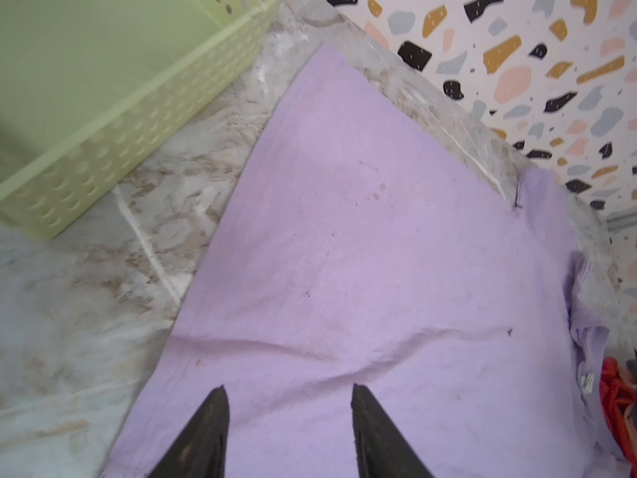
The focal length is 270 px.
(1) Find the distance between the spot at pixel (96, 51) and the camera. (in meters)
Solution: 0.219 m
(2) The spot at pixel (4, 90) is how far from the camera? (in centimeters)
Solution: 17.8 cm
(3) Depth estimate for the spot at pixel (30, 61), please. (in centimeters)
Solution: 19.1 cm
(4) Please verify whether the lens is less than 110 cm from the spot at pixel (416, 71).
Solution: yes
